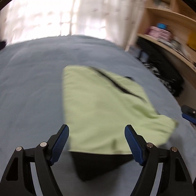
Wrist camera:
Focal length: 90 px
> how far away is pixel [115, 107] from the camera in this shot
Approx. 22.7 centimeters.
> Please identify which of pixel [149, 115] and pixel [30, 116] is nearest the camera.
Pixel [30, 116].
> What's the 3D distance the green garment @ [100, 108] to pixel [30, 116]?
Approx. 18.1 centimeters.
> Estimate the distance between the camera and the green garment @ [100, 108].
Approx. 21.2 centimeters.
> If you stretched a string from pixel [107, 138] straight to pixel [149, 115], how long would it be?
Approx. 14.4 centimeters.
